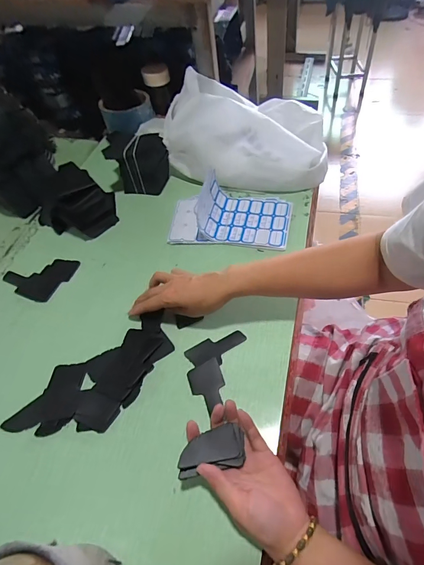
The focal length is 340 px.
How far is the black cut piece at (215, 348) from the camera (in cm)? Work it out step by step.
Edge pixels: (184, 355), (246, 338)
Actual size ≈ 9.3 cm
Apparent size = √((246 − 184)² + (355 − 338)²) = 64 px
Distance = focal length × actual size ÷ apparent size = 340 × 9.3 ÷ 64 = 49.4 cm
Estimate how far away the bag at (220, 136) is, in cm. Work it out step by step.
Edge pixels: (143, 124), (322, 182)
Actual size ≈ 39.0 cm
Apparent size = √((322 − 143)² + (182 − 124)²) = 188 px
Distance = focal length × actual size ÷ apparent size = 340 × 39.0 ÷ 188 = 70.5 cm
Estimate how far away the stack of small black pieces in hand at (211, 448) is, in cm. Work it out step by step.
Edge pixels: (179, 457), (244, 443)
Actual size ≈ 7.5 cm
Apparent size = √((244 − 179)² + (457 − 443)²) = 66 px
Distance = focal length × actual size ÷ apparent size = 340 × 7.5 ÷ 66 = 38.6 cm
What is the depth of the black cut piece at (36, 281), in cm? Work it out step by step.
Edge pixels: (4, 281), (80, 262)
Actual size ≈ 13.1 cm
Apparent size = √((80 − 4)² + (281 − 262)²) = 78 px
Distance = focal length × actual size ÷ apparent size = 340 × 13.1 ÷ 78 = 57.1 cm
